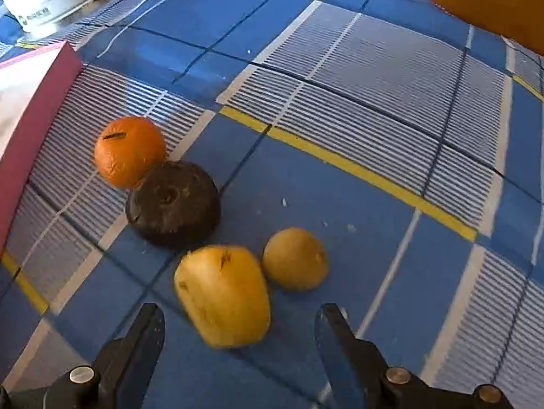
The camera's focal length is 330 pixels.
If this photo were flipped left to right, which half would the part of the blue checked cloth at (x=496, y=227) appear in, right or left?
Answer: left
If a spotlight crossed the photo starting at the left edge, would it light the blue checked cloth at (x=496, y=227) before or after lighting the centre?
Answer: after
